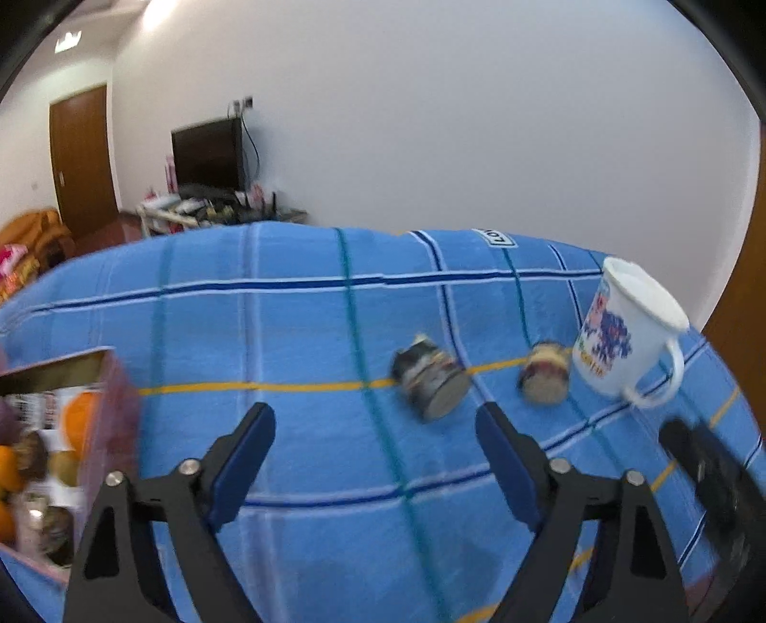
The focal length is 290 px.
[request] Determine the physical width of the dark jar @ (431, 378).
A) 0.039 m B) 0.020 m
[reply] A
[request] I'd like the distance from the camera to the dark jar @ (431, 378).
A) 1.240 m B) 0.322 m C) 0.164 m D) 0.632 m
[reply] C
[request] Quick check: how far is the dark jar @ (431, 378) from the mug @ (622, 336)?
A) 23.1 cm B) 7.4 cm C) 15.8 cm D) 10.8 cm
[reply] C
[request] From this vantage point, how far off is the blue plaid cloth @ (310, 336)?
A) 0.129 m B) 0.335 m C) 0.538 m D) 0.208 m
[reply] D
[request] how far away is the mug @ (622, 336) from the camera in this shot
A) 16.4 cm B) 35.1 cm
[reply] A
